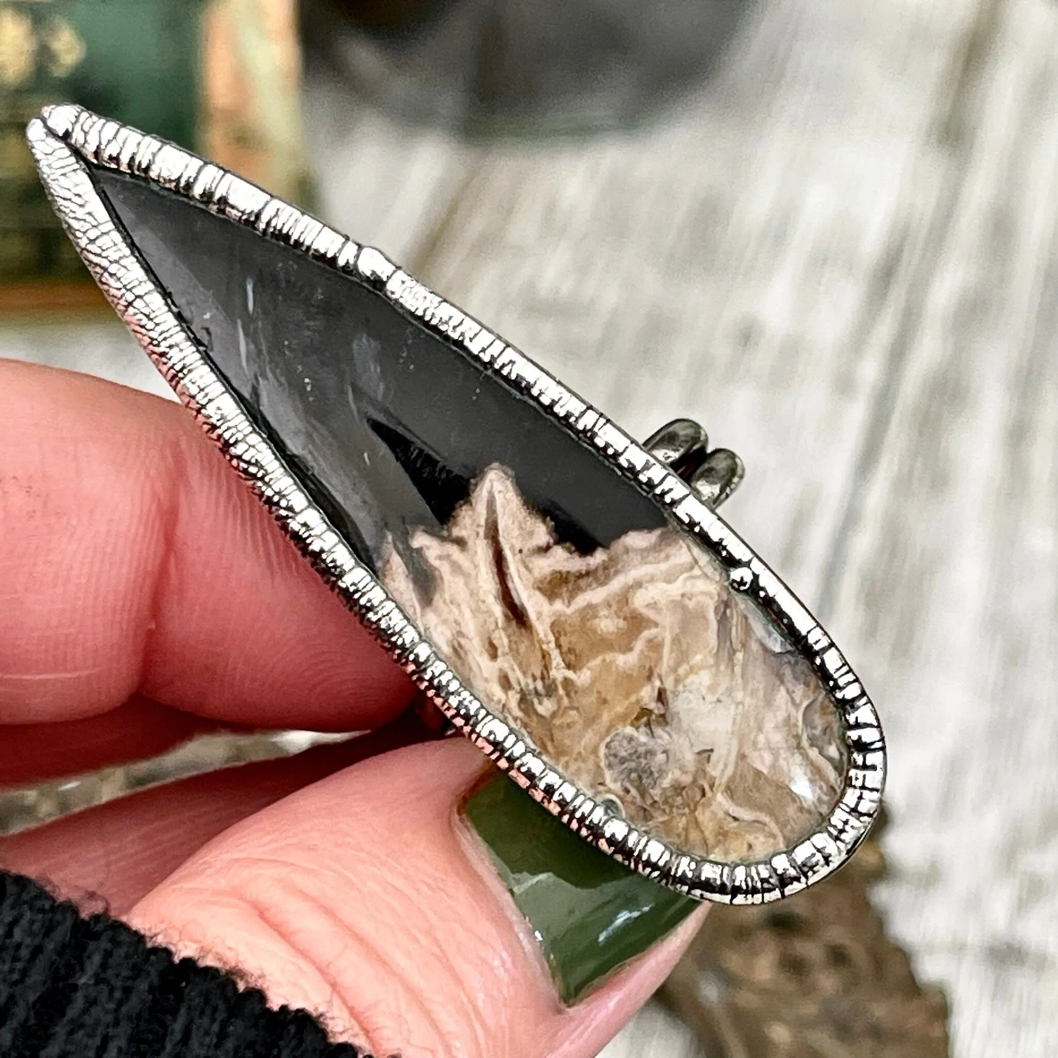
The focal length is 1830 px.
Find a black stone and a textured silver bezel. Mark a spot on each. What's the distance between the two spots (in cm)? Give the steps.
Black stone: at (363, 387), depth ≈ 8.1 cm
Textured silver bezel: at (358, 582), depth ≈ 8.0 cm
Offset across the image ≈ 0.9 cm
Depth offset = 8.1 − 8.0 = 0.1 cm
Straight-line distance = √(offset across the image² + depth offset²) = √(0.9² + 0.1²) = 0.9 cm
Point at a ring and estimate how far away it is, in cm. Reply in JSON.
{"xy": [491, 525], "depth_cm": 8.1}
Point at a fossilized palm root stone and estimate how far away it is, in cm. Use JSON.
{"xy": [628, 672], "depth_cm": 8.1}
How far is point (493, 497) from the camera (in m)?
0.081
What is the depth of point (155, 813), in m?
0.104
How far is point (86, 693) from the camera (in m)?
0.098
